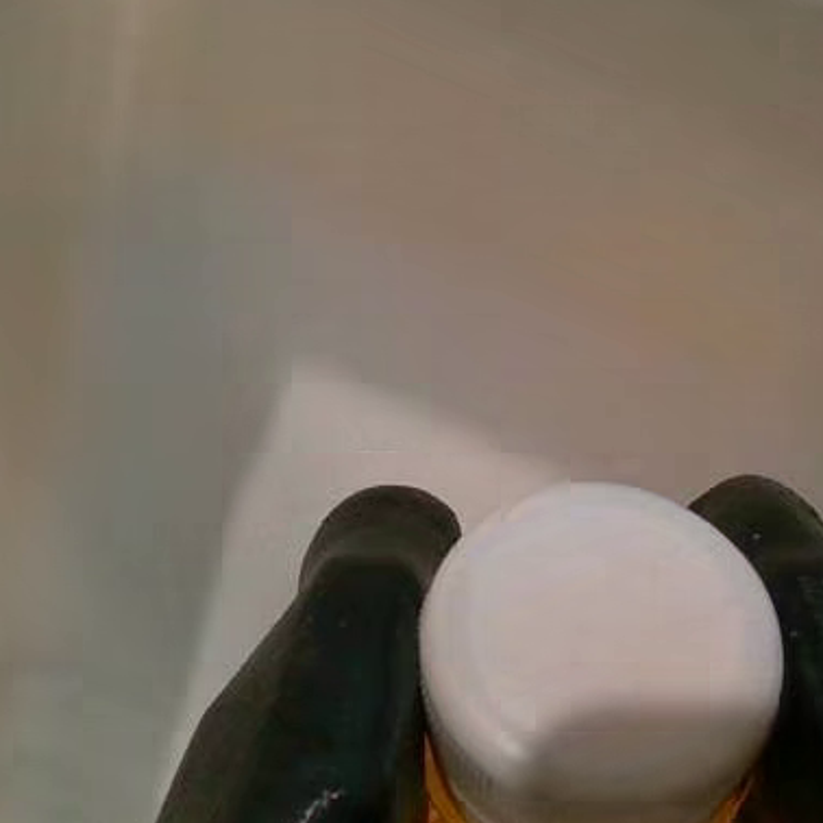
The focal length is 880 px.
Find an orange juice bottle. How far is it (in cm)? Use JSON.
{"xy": [599, 645], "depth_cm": 6.6}
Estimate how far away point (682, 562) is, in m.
0.070
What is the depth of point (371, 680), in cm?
6.2
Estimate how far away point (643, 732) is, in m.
0.063
